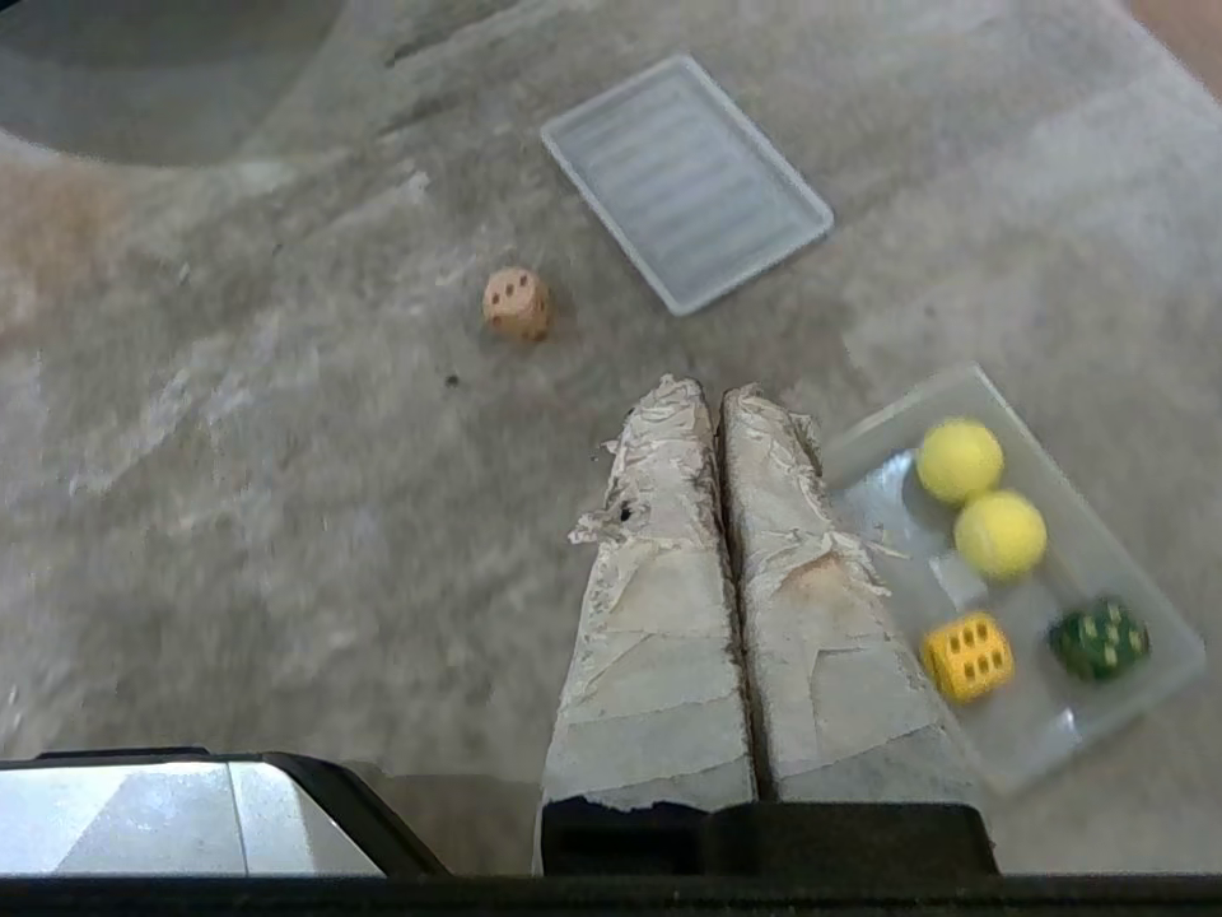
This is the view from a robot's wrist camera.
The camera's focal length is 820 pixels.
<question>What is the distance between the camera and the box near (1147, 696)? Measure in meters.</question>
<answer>About 0.589m.</answer>
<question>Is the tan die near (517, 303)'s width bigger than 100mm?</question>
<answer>No.</answer>
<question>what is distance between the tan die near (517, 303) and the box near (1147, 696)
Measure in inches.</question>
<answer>About 23.1in.</answer>
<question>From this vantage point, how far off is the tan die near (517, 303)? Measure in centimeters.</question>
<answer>About 73.3cm.</answer>
